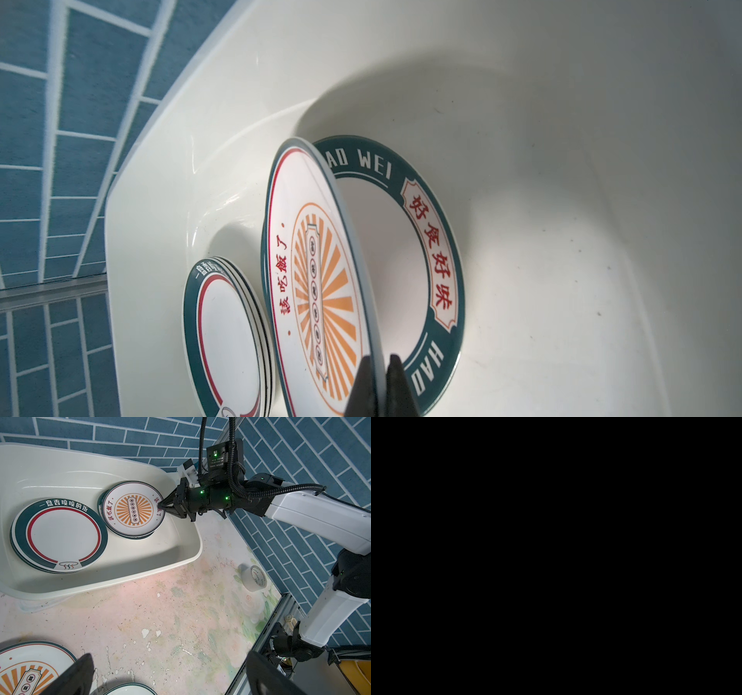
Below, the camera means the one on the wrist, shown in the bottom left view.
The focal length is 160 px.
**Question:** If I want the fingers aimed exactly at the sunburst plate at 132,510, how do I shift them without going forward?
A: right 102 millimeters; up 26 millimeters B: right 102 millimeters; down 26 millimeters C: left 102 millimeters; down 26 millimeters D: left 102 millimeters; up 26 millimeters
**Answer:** D: left 102 millimeters; up 26 millimeters

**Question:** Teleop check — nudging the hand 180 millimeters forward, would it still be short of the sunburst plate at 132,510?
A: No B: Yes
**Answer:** B: Yes

